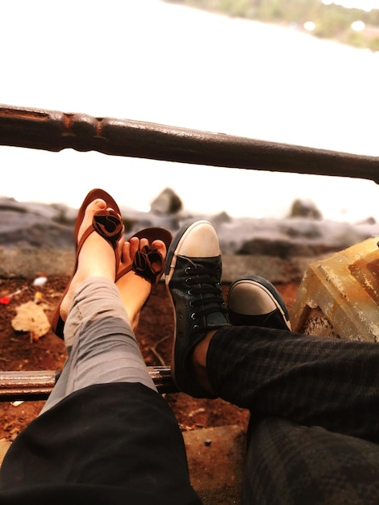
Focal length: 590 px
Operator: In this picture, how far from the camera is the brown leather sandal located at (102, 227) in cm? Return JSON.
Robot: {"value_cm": 95}
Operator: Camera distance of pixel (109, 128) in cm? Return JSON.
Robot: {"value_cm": 76}
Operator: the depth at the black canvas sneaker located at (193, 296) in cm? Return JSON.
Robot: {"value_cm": 87}
